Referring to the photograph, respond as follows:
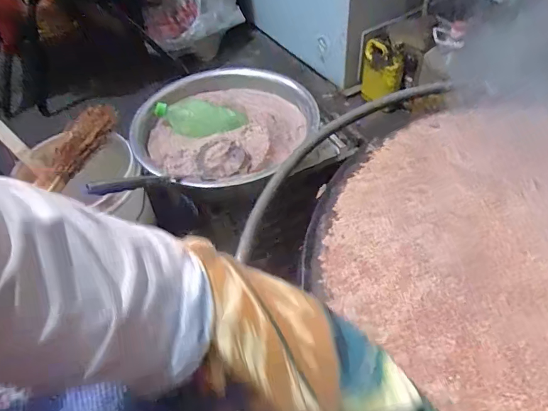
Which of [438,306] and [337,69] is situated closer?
[438,306]

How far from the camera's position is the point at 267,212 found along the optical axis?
106.7cm

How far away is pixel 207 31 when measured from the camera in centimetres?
168.4

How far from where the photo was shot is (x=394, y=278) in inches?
18.87

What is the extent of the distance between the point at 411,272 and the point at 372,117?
0.677 metres

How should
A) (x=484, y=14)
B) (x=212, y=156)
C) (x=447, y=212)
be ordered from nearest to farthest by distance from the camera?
1. (x=447, y=212)
2. (x=212, y=156)
3. (x=484, y=14)

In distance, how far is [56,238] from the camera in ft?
0.659

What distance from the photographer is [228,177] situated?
88.4 cm

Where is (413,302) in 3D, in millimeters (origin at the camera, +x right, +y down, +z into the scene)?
(149, 104, 458)

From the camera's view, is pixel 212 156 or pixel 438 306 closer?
pixel 438 306

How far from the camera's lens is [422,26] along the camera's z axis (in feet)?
4.459

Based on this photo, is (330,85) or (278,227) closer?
(278,227)

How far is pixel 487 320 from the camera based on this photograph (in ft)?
1.440

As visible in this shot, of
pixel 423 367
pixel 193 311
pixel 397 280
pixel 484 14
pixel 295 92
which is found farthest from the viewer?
pixel 484 14

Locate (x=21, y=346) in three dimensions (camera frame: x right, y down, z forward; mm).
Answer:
(-120, 67, 203)

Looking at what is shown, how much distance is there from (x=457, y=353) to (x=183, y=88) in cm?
89.8

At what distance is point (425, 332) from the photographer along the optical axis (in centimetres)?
43.8

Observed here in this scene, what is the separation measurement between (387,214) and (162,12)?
4.597 ft

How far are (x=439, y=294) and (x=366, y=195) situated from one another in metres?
0.159

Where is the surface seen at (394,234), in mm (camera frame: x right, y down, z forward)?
(146, 36, 519)

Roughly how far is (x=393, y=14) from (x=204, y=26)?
705 mm

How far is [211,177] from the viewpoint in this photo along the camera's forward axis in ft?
2.953

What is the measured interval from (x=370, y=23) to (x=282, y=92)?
1.959 ft
